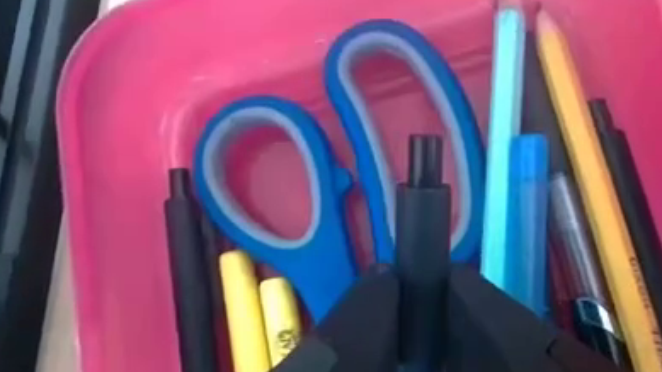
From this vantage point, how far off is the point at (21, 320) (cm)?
16.8 cm
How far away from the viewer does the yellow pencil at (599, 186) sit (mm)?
118 mm
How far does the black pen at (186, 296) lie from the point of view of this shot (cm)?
13.7 cm
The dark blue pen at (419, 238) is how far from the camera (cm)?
9.5 cm
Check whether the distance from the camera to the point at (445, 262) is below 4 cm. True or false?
false
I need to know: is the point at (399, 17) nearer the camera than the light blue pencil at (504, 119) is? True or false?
false
